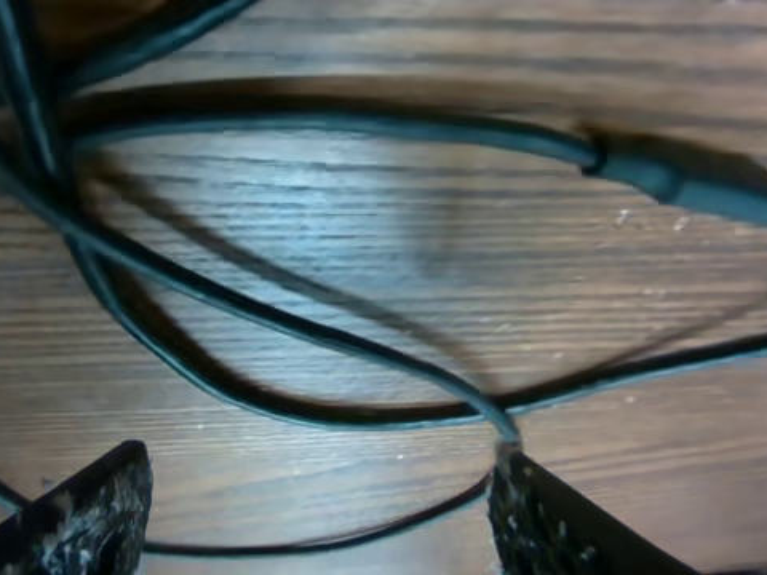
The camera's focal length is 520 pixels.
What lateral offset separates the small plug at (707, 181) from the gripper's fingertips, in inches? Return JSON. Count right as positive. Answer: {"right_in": 2.3}
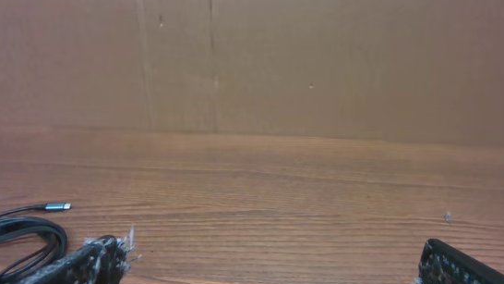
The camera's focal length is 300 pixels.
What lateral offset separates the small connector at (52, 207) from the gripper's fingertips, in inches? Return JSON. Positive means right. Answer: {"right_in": -12.0}
